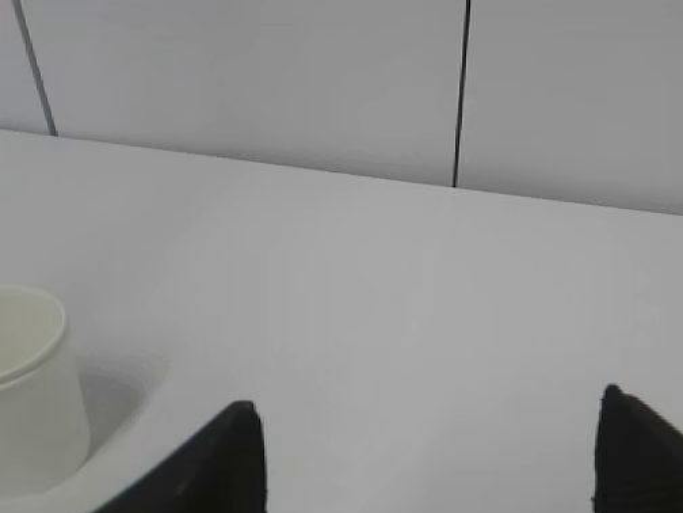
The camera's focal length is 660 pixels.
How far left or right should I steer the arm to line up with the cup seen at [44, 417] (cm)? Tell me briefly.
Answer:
About 18.4 centimeters to the left.
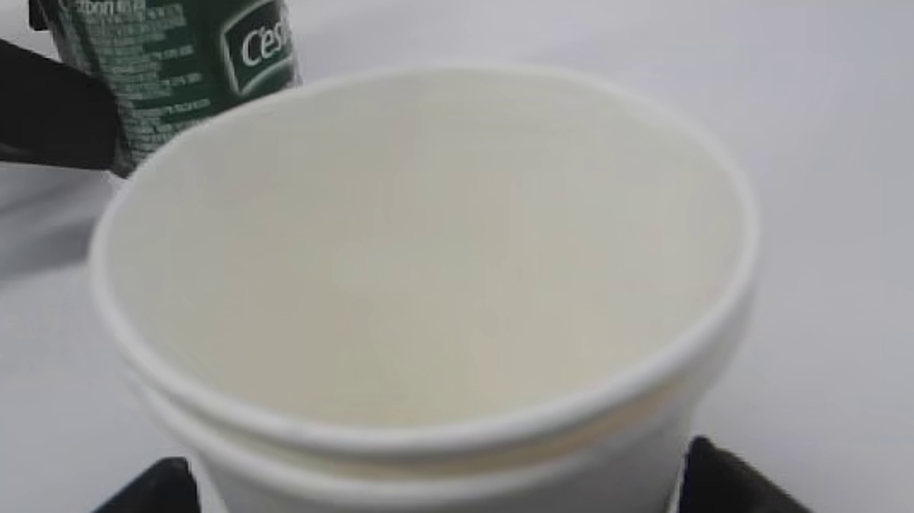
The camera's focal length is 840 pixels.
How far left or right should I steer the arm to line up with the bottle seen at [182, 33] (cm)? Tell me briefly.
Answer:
About 6.9 centimeters to the left.
